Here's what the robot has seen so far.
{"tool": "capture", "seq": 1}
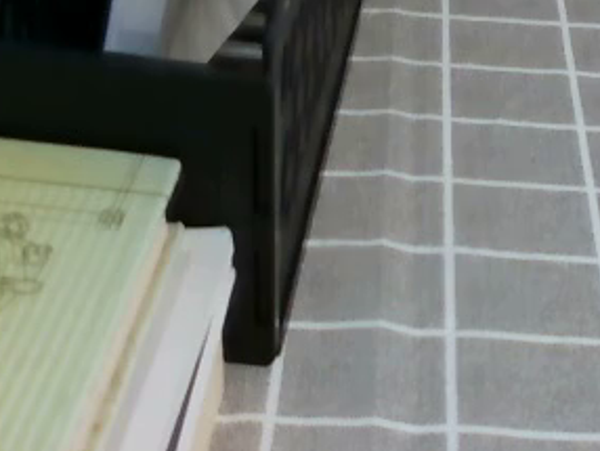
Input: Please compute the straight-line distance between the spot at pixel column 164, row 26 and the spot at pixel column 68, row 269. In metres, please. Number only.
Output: 0.085
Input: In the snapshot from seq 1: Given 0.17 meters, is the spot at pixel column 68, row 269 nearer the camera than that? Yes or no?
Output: No.
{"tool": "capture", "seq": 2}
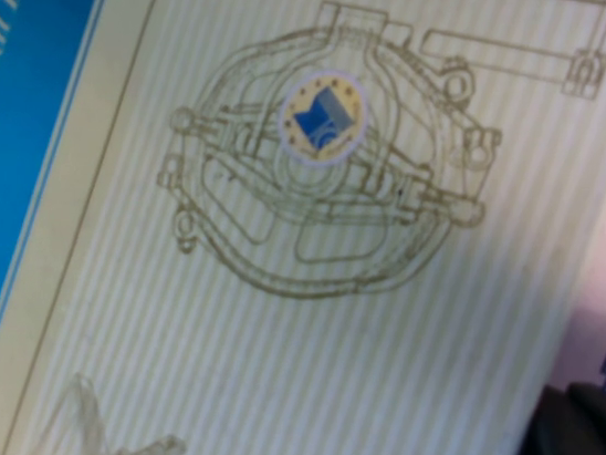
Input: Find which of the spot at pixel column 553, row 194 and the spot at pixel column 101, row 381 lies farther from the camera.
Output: spot at pixel column 101, row 381
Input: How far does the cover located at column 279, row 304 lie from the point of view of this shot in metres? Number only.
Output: 0.131
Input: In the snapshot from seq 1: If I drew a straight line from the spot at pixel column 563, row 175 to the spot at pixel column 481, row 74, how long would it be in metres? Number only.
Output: 0.067
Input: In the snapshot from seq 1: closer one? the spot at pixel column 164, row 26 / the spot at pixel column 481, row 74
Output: spot at pixel column 164, row 26
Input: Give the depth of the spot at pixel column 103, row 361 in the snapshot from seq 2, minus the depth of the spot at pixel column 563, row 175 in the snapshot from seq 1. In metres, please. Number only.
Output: -0.291
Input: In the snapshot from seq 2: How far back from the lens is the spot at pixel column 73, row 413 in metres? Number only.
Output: 0.144
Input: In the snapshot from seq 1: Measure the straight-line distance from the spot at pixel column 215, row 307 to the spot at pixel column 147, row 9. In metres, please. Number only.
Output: 0.079
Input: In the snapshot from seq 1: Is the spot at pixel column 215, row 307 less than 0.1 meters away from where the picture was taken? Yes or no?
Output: No.
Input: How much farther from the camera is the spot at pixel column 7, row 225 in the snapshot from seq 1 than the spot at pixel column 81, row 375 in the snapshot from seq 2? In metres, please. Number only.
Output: 0.151
